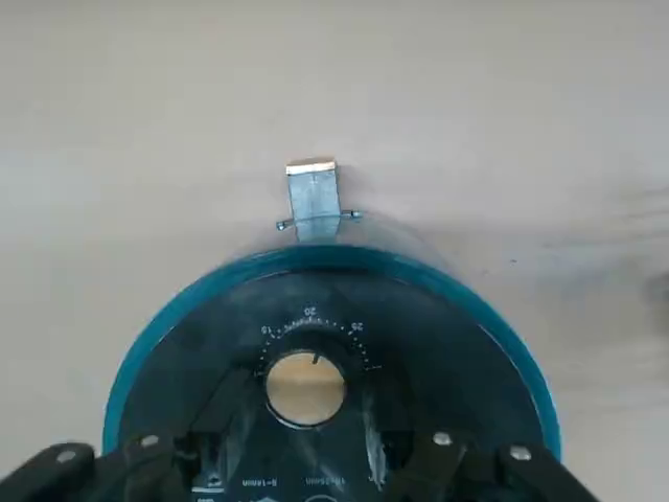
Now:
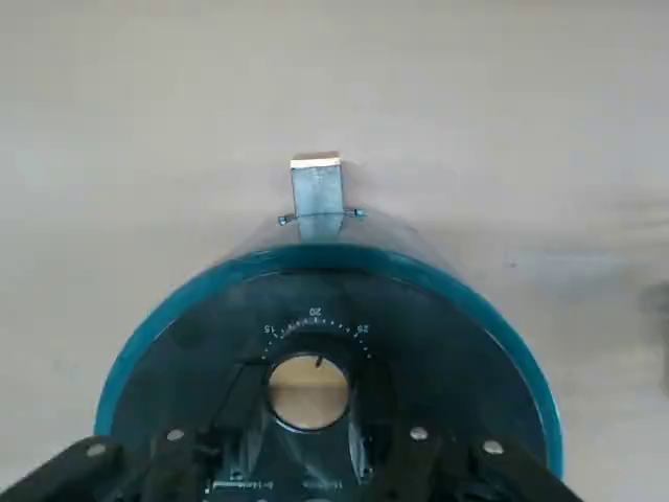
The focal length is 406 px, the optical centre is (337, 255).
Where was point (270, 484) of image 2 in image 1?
[273, 482]
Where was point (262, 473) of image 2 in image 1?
[265, 470]
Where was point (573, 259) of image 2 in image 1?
[571, 254]
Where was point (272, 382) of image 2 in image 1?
[270, 378]
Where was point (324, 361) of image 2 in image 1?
[320, 358]
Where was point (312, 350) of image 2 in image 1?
[308, 348]
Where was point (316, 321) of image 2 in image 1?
[311, 320]
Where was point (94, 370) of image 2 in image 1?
[101, 380]
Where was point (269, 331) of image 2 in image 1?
[266, 331]
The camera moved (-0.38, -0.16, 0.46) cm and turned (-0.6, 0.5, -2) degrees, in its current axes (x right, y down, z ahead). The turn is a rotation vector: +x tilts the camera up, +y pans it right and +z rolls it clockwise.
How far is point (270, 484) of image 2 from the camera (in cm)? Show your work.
In image 1: (273, 482)
Lens distortion: small
With the camera's turn undone = (273, 482) rotated by (0.6, -0.5, 2) degrees = (262, 474)
Disparity in y = 474 - 484 = -10 px
Pixels from centre = 474 - 255 = 219 px
Depth = (focal length * move down - pixels from centre * move ahead) / disparity = (406 * (-0.16) - 219 * 0.46) / (-10) = (-64.96 - 100.74) / (-10) = -165.7 / (-10) = 16.6 cm
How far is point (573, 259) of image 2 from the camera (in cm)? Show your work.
In image 1: (571, 254)
Lens distortion: small
With the camera's turn undone = (571, 254) rotated by (0.6, -0.5, 2) degrees = (566, 258)
Disparity in x = 566 - 573 = -7 px, too small to triangulate
Estimated depth ≈ 42.2 cm
